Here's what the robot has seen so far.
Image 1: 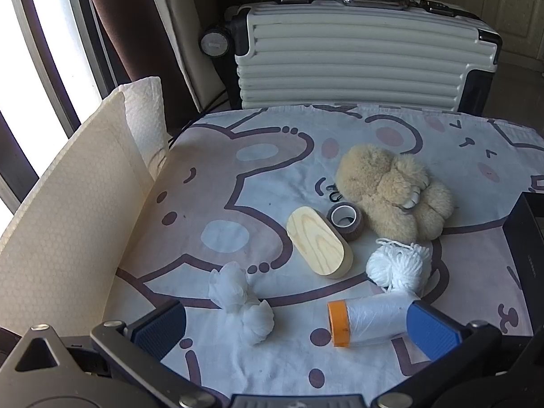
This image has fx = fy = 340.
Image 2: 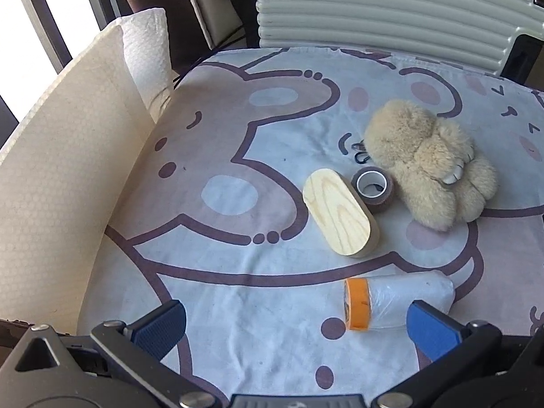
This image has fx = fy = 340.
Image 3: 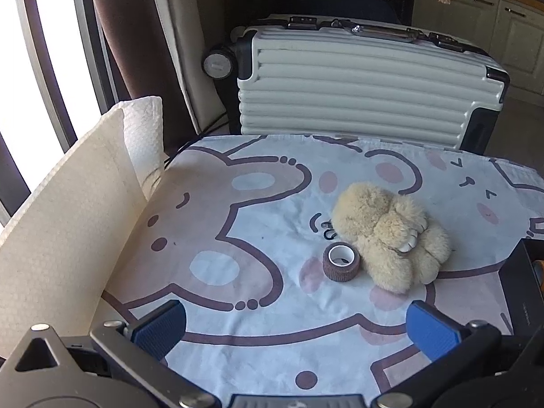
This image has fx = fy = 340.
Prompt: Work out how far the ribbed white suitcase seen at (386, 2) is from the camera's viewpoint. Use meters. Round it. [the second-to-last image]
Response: 0.39 m.

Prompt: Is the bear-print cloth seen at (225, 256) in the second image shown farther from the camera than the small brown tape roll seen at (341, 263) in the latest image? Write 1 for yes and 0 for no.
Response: 0

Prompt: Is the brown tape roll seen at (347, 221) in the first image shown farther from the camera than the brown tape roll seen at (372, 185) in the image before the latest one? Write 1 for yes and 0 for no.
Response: 1

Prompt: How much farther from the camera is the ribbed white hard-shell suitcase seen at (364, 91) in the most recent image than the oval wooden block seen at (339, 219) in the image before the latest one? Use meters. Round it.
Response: 0.22 m.

